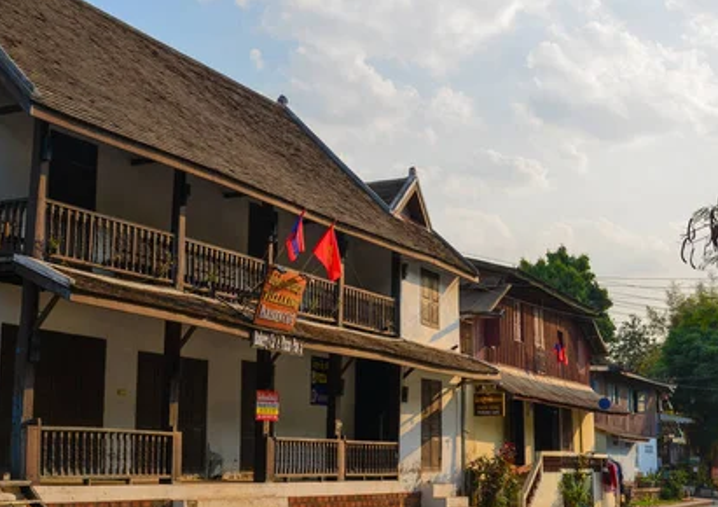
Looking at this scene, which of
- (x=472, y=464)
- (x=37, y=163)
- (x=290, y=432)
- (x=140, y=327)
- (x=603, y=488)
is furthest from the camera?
(x=603, y=488)

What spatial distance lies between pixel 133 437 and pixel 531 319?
2117 centimetres

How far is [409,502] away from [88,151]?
11279mm

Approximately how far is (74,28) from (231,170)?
4429 mm

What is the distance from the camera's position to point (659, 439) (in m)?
59.6

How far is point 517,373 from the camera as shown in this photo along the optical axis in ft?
110

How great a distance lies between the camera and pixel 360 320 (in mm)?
23385

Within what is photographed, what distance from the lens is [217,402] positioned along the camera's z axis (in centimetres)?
2053

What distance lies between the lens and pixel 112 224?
1639 centimetres

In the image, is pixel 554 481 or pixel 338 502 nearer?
pixel 338 502

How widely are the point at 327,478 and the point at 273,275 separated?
17.2ft

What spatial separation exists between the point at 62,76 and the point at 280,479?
8.37m

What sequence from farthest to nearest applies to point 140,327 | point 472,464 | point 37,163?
point 472,464 > point 140,327 > point 37,163

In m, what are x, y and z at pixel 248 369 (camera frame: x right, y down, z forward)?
(-2.28, 2.40, 21.56)

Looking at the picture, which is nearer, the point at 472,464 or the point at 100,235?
the point at 100,235

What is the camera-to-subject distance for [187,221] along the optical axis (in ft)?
67.9

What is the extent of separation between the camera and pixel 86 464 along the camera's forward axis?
15.6 meters

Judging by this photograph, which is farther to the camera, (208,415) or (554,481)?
(554,481)

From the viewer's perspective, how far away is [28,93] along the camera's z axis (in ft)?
46.7

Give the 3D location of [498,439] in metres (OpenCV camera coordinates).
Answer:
(4.31, 5.74, 32.03)

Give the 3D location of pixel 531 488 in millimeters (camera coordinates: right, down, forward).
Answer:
(4709, 6398, 28260)

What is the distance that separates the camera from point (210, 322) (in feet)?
54.8

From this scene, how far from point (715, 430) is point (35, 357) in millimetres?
49340
